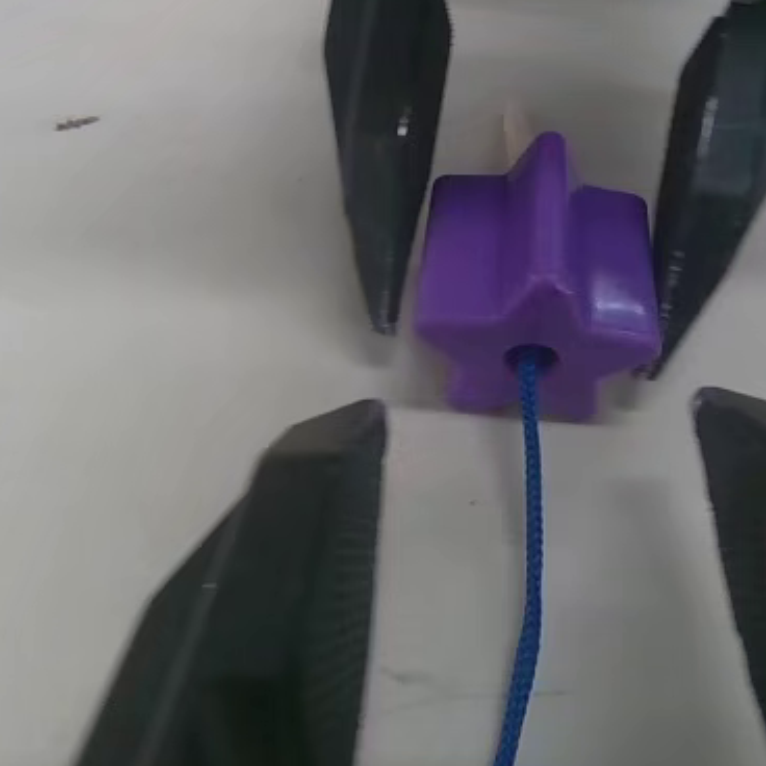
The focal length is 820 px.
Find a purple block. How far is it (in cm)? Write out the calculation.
Position in the image: (540, 263)
Endpoints: (421, 276), (652, 276)
Apparent size = 652 − 421 = 231 px
True size ≈ 3.1 cm
Depth = focal length × true size ÷ apparent size = 820 × 3.1 ÷ 231 = 11.0 cm
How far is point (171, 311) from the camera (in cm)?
12.7
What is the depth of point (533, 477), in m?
0.108
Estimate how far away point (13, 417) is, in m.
0.114
